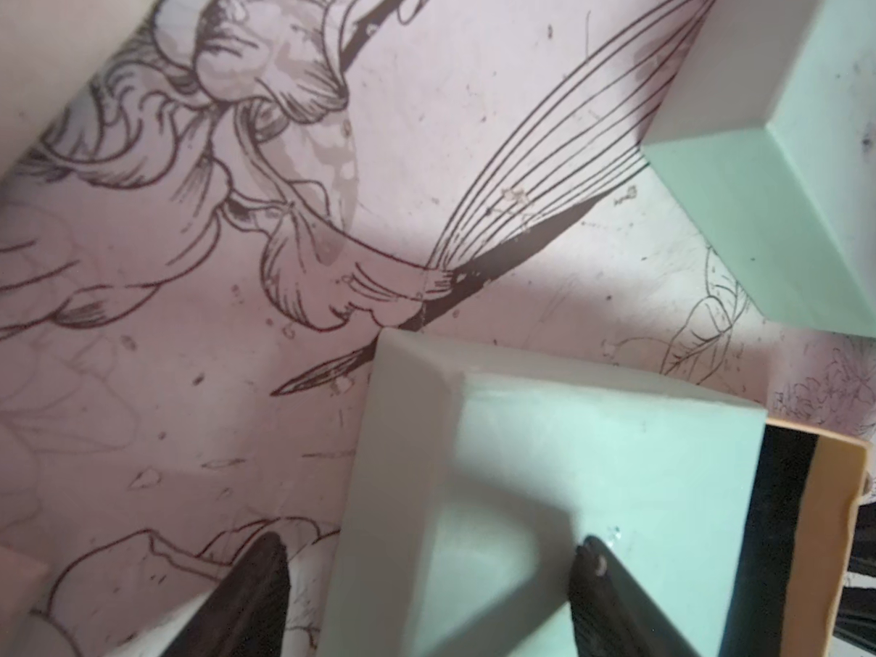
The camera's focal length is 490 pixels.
[request] Would a move to the left bring the gripper in line with the pale mint block at column 519, row 451?
A: Yes
B: No
[reply] B
[request] Along the gripper's pointing direction, how far is the fingertip plane from the larger mint-green block at column 819, row 106?
A: 6.2 centimeters
B: 3.2 centimeters
[reply] A
[request] need to line the fingers up with the larger mint-green block at column 819, row 106, which way, left or right?
A: left
B: right
[reply] B
[request] Point the gripper at the larger mint-green block at column 819, row 106: going by the camera picture, up or down?
A: up
B: down
[reply] A
